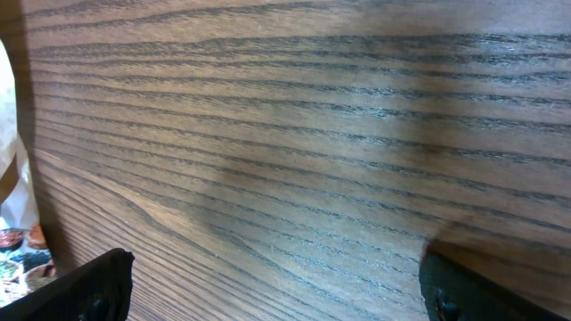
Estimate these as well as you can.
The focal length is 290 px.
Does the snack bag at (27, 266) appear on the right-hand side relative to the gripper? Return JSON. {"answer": false}
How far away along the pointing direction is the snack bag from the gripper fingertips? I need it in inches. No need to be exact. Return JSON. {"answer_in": 3}
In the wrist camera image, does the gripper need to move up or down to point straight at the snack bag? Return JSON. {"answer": "down"}
